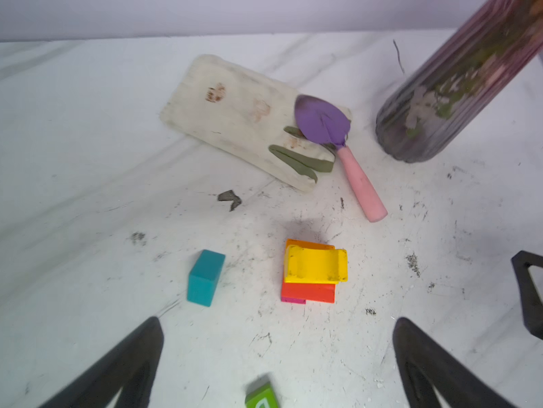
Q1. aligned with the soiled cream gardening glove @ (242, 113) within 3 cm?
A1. Nope.

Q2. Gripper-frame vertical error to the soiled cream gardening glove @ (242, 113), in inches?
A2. The gripper should go 1.7 in up.

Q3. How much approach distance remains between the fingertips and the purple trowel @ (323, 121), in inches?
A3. 10.7 in more.

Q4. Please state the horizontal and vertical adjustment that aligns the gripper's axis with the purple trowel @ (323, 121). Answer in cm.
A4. To line the gripper up with the purple trowel @ (323, 121) in its own frame, it should move 6.5 cm right and 3.6 cm up.

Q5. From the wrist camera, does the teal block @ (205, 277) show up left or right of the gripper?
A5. The teal block @ (205, 277)? left.

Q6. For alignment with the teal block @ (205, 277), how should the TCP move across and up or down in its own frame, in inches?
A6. The in-plane displacement from the gripper axis to the teal block @ (205, 277) amounts to 3.1 in left and 3.8 in down.

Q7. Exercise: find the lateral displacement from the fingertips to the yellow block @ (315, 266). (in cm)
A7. For the yellow block @ (315, 266): 3.8 cm right.

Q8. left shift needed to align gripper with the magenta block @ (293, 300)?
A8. Nope.

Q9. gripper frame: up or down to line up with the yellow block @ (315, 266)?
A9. In gripper coordinates, the vertical direction toward the yellow block @ (315, 266) is down.

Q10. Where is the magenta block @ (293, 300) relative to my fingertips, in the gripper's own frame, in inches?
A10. Go 0.7 in right, 5.0 in down and 5.1 in forward.

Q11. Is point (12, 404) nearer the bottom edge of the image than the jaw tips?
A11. Yep.

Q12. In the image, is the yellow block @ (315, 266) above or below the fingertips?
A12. In the image, the yellow block @ (315, 266) is above the fingertips.

